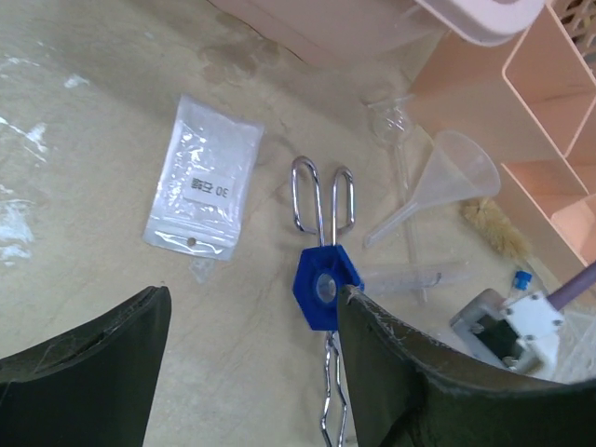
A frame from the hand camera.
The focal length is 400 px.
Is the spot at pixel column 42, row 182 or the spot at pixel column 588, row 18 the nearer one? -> The nearer one is the spot at pixel column 42, row 182.
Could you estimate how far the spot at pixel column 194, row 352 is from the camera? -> 261 millimeters or so.
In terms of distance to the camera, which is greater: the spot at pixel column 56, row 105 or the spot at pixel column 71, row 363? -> It's the spot at pixel column 56, row 105.
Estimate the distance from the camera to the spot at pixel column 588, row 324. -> It's 467 millimeters away.
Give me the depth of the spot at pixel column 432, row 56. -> 333 millimeters.
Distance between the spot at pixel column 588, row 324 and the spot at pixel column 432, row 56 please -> 357 millimeters or so.
